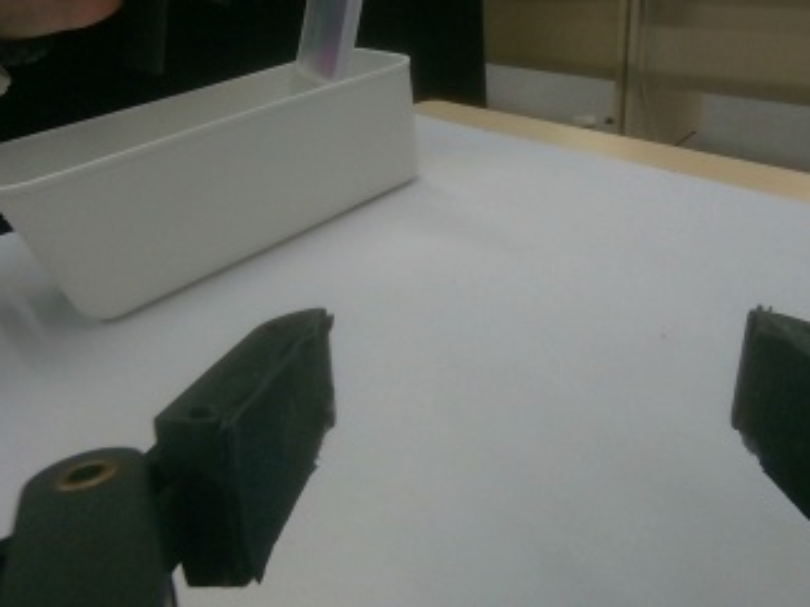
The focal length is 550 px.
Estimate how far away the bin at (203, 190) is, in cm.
34.3
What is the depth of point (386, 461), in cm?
23.6
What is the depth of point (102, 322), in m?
0.34
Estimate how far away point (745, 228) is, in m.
0.35
